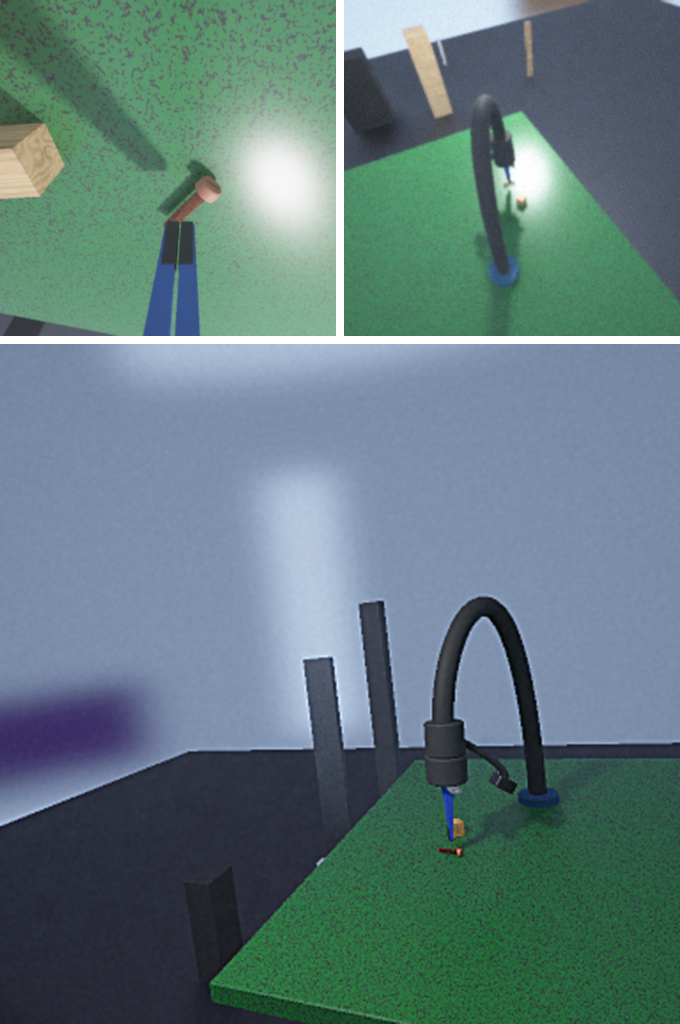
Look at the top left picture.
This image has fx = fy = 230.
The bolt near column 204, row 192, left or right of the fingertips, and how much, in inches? right: 0.5 inches
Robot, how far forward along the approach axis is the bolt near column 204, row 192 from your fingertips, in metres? 0.013 metres
